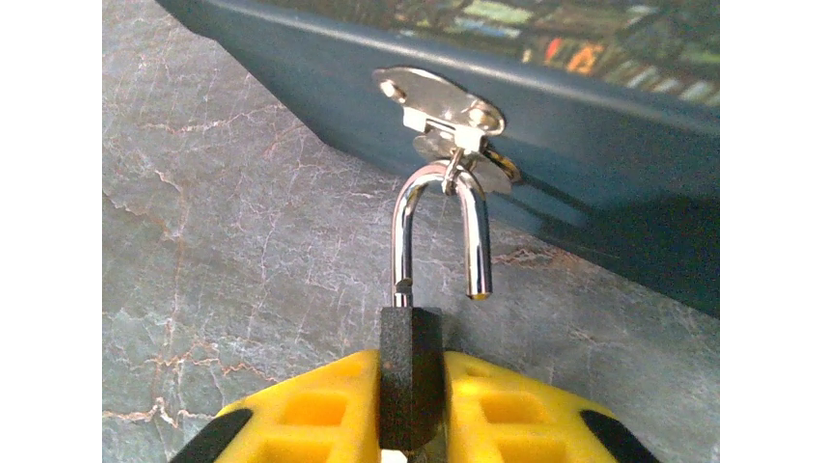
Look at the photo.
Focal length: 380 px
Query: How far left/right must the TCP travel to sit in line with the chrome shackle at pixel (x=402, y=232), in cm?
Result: I'd say 0.3 centimeters left.
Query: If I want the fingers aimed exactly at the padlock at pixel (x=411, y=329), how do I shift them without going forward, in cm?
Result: The offset is 0.1 centimeters left and 1.7 centimeters up.
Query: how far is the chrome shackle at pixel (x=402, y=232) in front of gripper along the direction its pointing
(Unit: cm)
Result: 0.9 centimeters in the pointing direction.
